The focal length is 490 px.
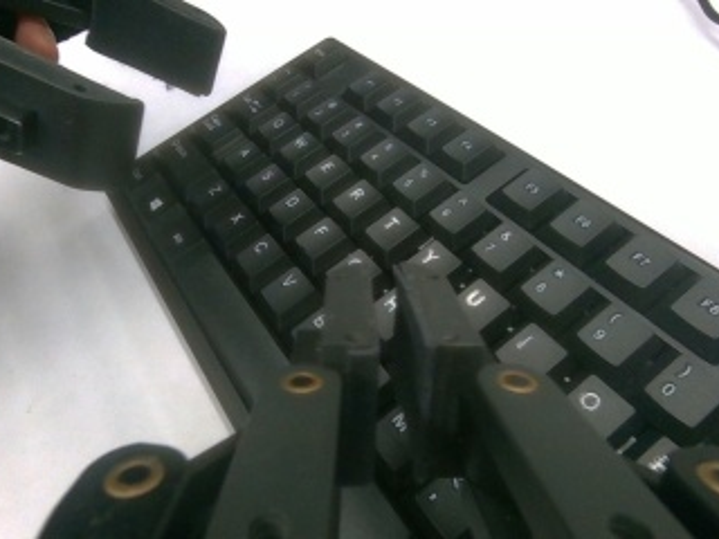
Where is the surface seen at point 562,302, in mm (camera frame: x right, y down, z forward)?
(54, 9, 132)

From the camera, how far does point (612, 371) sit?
120 millimetres

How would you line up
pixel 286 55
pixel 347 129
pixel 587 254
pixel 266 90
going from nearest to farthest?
pixel 587 254
pixel 347 129
pixel 266 90
pixel 286 55

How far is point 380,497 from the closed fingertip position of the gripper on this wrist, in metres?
0.045

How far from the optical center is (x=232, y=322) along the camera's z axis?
15.2 cm

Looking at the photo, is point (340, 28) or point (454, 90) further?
point (340, 28)

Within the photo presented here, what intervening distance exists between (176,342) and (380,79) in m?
0.132

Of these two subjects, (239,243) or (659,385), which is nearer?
(659,385)

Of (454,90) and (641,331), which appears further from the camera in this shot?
(454,90)

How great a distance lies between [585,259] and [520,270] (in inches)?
0.70

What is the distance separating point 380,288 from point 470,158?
57 mm

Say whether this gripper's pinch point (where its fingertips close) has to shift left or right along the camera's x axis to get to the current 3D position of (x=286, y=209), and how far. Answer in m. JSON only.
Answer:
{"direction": "left", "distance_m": 0.030}

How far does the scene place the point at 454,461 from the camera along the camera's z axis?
77 millimetres

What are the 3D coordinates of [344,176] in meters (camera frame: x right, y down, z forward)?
(-0.005, -0.033, 0.175)

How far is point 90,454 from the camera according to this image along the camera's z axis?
153 millimetres

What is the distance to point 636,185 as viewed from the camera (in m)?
0.177

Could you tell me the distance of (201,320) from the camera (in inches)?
6.11

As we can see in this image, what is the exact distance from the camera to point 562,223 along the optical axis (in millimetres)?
145

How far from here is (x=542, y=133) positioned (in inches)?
7.86

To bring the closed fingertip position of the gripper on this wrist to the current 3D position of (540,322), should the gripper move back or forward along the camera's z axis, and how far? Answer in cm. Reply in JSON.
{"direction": "forward", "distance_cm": 2.1}

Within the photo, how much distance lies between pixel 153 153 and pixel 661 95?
0.212m

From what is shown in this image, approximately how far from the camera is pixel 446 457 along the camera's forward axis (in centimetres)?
7.6

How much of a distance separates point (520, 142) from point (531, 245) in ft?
0.240

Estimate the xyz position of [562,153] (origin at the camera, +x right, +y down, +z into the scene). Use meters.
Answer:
(0.078, -0.045, 0.192)

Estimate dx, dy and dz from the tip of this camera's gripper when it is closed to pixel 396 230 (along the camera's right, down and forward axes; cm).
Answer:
(0.8, -2.1, 4.3)

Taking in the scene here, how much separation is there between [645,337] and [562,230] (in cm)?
3.7

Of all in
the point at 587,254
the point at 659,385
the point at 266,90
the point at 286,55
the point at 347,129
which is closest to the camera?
the point at 659,385
